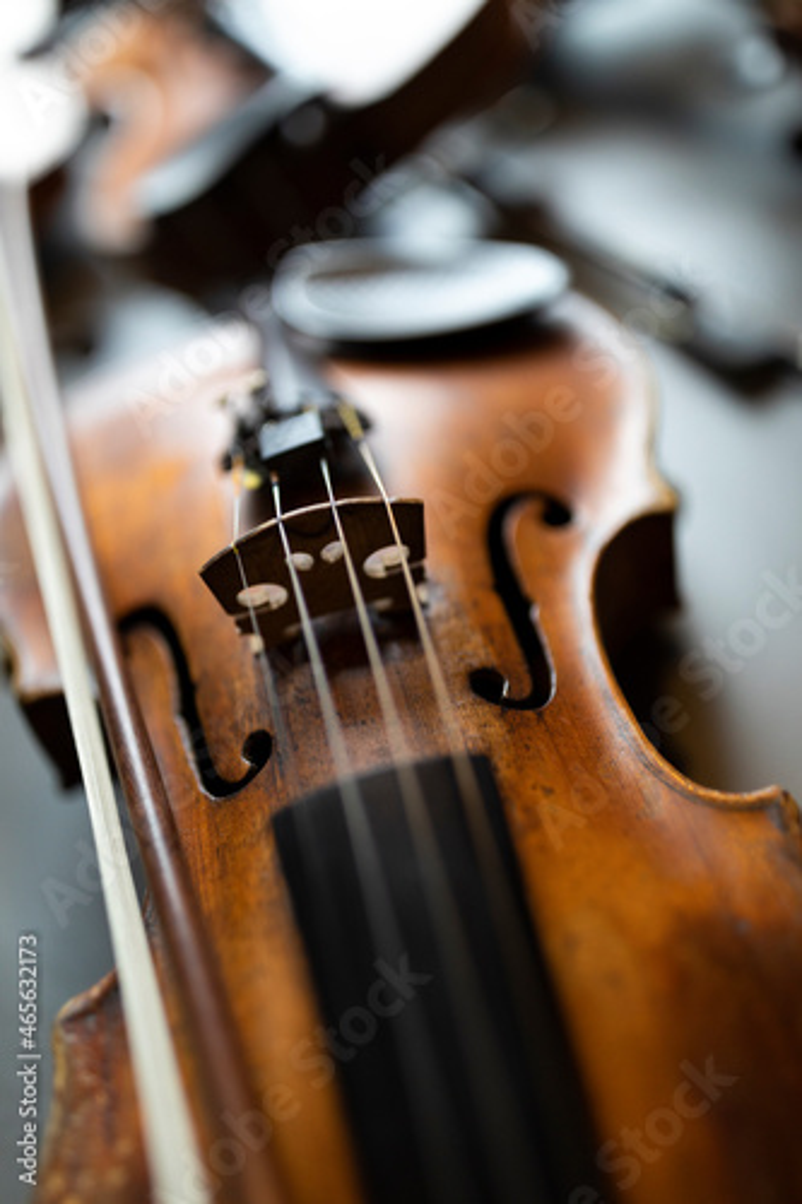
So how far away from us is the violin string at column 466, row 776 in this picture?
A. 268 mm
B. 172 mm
A
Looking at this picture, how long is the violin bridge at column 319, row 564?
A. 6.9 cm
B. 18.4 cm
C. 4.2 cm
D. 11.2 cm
C
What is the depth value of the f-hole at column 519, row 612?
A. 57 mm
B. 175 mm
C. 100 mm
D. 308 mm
D
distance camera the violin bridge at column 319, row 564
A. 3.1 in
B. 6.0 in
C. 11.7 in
C
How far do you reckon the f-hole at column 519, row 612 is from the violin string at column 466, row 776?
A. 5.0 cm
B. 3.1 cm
A
